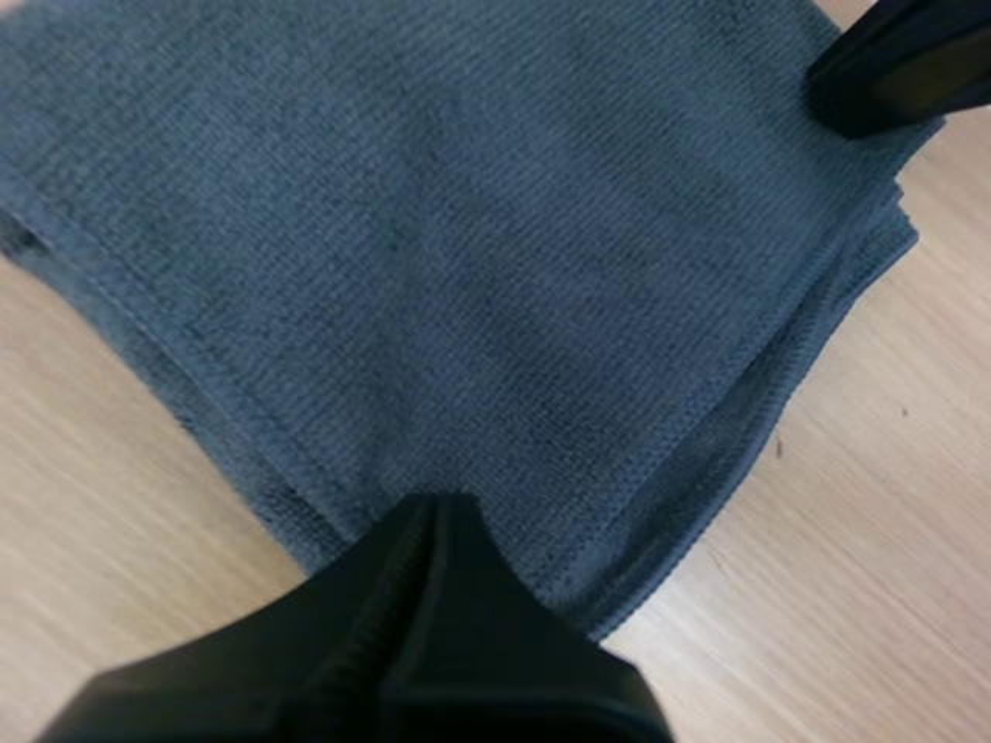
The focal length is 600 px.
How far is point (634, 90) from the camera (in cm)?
14.8
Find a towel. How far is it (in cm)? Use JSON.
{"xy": [466, 263], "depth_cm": 13.1}
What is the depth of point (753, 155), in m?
0.15
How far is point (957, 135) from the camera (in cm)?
20.6
